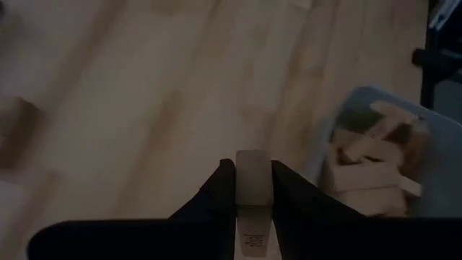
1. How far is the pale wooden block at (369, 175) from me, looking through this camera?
236 millimetres
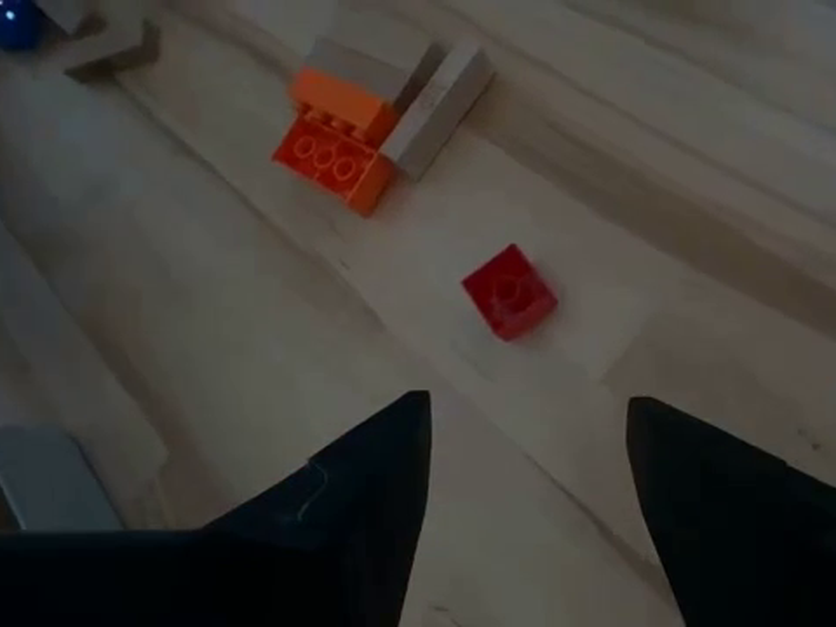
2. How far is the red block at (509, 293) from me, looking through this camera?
260 millimetres
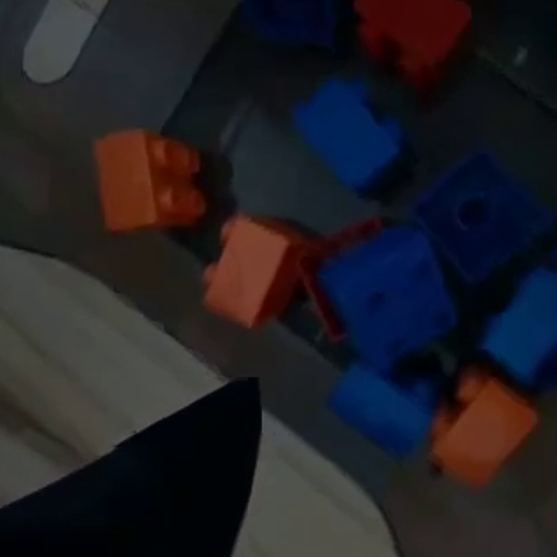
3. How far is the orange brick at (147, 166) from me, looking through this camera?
188 millimetres
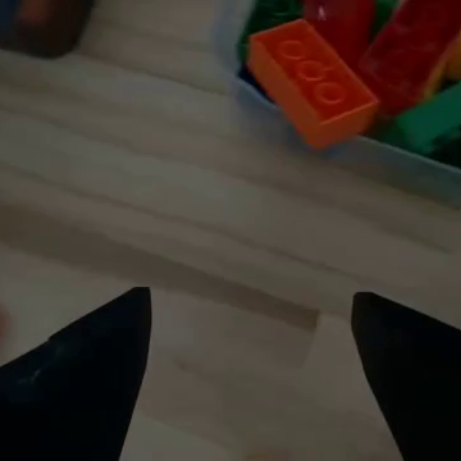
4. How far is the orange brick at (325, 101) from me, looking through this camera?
189 millimetres
